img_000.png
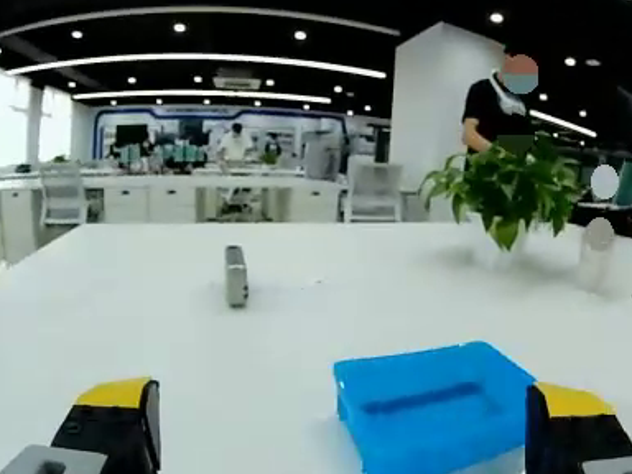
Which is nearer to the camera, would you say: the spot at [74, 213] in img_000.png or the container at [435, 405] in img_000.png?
The container at [435, 405] in img_000.png is closer.
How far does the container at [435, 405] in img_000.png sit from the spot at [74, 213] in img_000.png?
Just about 298.9 cm.
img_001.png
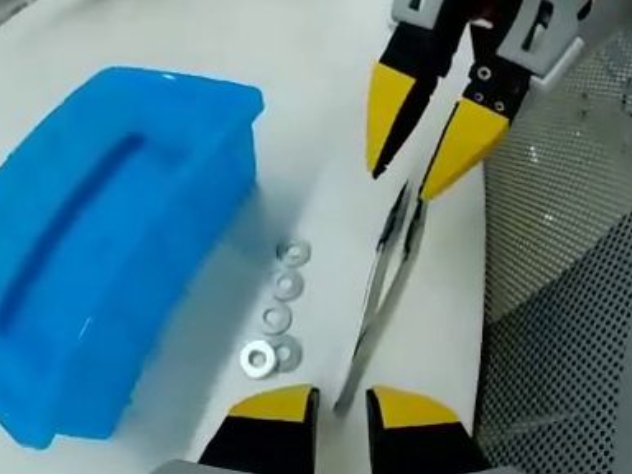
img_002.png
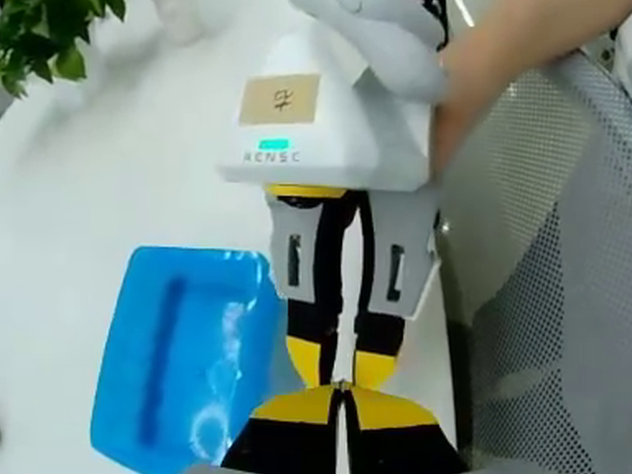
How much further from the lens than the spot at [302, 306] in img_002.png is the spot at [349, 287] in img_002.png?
It's 9.0 cm deeper.
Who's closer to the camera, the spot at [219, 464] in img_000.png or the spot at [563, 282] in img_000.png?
It's the spot at [219, 464] in img_000.png.
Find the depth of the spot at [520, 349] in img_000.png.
Roughly 39.3 cm.
